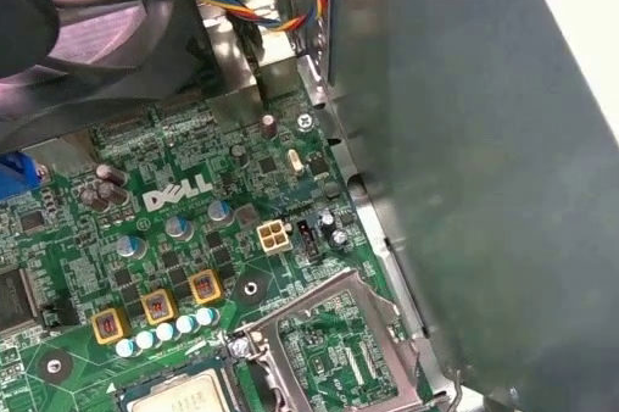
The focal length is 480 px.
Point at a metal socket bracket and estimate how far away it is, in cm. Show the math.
Position in the image: (400, 355)
Opposite edges: (284, 395), (391, 335)
Size in the image = sqrt((391 - 284)^2 + (395 - 335)^2) = 123 px
Actual size ≈ 4.5 cm
Depth = focal length * actual size / size in the image = 480 * 4.5 / 123 = 17.6 cm
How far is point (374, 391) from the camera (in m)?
0.185
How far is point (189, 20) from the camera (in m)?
0.122
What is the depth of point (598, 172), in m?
0.060
